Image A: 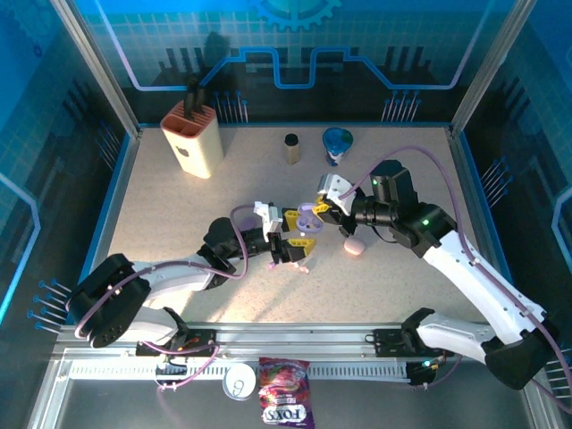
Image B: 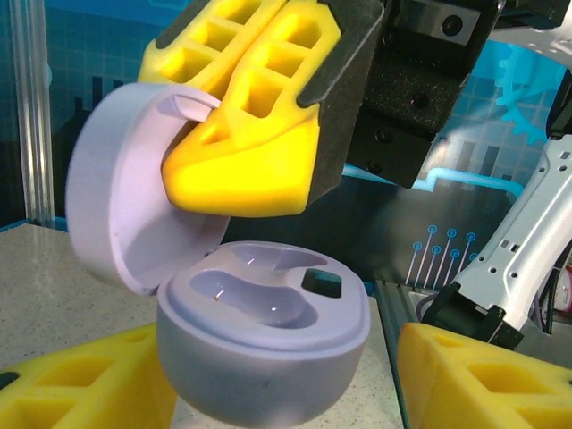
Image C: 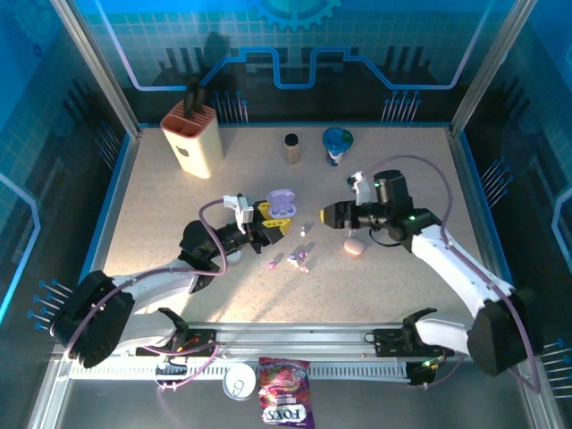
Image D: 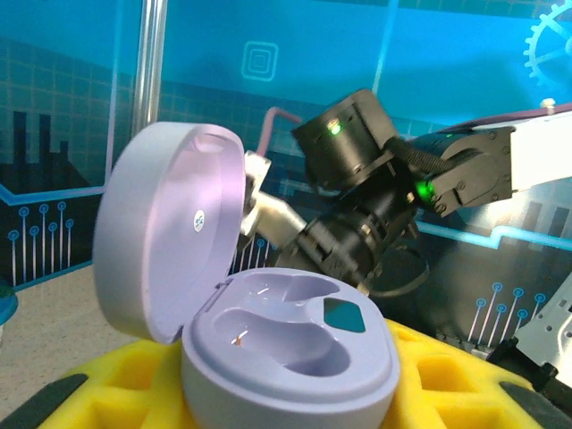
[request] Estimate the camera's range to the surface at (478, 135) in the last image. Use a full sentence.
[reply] The distance between the lens and the surface at (478, 135) in the last image is 25.9 cm.
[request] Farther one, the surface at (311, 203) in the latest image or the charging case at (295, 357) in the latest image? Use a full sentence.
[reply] Between the charging case at (295, 357) in the latest image and the surface at (311, 203) in the latest image, the one that lies farther from the camera is the surface at (311, 203) in the latest image.
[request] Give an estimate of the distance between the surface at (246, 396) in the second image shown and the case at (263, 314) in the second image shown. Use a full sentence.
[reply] In the real scene, the surface at (246, 396) in the second image shown and the case at (263, 314) in the second image shown are separated by 1.7 cm, point to point.
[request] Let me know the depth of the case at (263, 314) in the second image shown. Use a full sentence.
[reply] The distance from the camera to the case at (263, 314) in the second image shown is 7.3 cm.
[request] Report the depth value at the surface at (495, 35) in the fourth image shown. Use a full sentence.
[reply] The surface at (495, 35) in the fourth image shown lies at roughly 59.8 cm from the camera.
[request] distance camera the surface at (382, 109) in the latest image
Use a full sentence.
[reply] The camera is separated from the surface at (382, 109) in the latest image by 26.7 cm.
